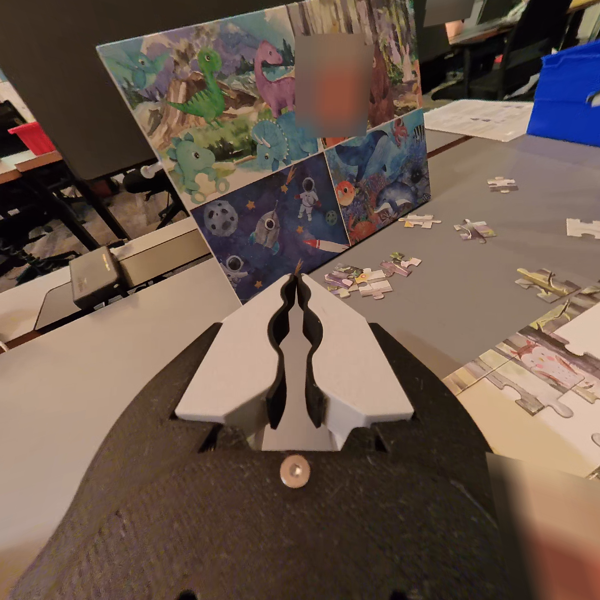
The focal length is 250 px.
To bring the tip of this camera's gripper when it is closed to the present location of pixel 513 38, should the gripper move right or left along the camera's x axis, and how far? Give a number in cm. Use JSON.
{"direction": "right", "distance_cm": 119.9}

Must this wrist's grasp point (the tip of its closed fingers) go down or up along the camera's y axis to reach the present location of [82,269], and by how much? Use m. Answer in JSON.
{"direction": "up", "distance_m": 0.030}

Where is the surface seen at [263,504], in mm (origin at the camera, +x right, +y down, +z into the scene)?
(-7, 37, 46)

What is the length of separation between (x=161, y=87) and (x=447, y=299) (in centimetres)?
29.0

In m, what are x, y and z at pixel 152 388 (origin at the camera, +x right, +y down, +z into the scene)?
(-0.041, 0.025, 0.071)

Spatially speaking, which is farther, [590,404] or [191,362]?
[590,404]

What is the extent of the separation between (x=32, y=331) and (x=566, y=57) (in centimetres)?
81.8

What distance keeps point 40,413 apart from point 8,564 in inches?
4.38

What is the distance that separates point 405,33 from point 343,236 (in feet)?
0.71

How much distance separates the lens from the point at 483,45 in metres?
1.71

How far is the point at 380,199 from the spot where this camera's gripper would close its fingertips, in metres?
0.22

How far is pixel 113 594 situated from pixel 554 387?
0.23 meters

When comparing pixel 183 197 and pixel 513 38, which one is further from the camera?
pixel 513 38

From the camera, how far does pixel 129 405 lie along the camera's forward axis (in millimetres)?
67

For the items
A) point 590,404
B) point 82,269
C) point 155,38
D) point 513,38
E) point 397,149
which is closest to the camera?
point 590,404

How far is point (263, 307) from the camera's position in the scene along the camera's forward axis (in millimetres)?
104

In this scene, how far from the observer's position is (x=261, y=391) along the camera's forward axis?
0.07m

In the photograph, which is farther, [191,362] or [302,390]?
[302,390]

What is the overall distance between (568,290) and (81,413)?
43.3 cm

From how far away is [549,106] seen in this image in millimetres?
402

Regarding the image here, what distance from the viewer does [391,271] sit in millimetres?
271

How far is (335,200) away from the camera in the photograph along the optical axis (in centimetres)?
28.5

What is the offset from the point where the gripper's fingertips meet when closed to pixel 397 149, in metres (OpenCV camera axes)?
(0.118, -0.167, 0.152)

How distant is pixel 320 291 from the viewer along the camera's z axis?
116 mm

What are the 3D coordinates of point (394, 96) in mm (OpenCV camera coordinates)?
(105, -228, 281)

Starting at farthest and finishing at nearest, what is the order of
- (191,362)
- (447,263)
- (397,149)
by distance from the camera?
1. (397,149)
2. (447,263)
3. (191,362)

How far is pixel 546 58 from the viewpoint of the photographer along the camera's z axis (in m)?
0.38
